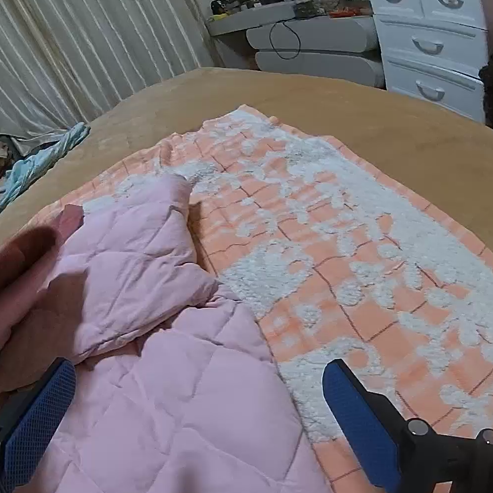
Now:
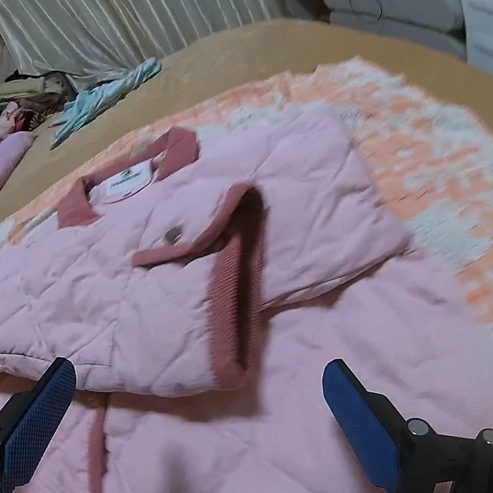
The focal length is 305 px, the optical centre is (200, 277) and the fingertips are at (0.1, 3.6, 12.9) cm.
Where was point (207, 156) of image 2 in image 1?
[78, 231]
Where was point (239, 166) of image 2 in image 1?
[87, 243]
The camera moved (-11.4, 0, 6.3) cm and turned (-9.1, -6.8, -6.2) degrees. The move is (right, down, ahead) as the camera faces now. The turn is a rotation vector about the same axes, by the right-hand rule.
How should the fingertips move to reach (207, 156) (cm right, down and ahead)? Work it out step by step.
Same point in image 1: (78, 231)
Lens distortion: too large to triangulate
Estimated depth: about 29.5 cm
Right of the camera: about 0.8 cm
Down from the camera: about -12.4 cm
From the fingertips = (right, down, depth) - fingertips = (0.8, -12.4, 29.5) - (0.1, 3.6, 12.9) = (0.7, -16.0, 16.6) cm
Is that point where the fingertips would close? no
